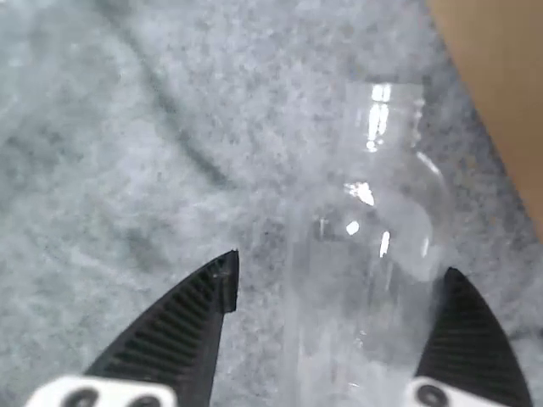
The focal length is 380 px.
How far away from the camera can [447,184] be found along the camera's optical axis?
0.128 metres

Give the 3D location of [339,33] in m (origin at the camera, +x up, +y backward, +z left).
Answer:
(0.048, -0.111, -0.021)

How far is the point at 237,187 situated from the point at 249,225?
0.014 m

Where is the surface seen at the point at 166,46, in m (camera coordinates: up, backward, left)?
(0.044, -0.110, 0.029)

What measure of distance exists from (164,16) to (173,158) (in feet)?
0.133

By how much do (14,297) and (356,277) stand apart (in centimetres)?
12.3

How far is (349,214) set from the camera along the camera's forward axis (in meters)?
0.132

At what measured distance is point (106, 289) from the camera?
139mm

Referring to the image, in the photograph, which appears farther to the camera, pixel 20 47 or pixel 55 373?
pixel 55 373

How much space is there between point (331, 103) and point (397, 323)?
8.8 cm

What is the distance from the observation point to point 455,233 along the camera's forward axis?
13.5 centimetres

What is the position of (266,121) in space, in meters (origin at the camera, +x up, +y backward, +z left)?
(0.024, -0.119, 0.000)

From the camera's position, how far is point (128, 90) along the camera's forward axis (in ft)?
0.375

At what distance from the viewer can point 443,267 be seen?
0.140 meters

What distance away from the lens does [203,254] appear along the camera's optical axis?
13.5 cm

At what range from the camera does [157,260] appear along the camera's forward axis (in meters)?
0.135

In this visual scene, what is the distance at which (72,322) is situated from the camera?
143mm

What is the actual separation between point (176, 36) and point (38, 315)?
0.111m

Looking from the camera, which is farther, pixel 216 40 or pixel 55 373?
pixel 55 373

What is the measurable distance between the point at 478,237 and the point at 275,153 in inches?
3.05
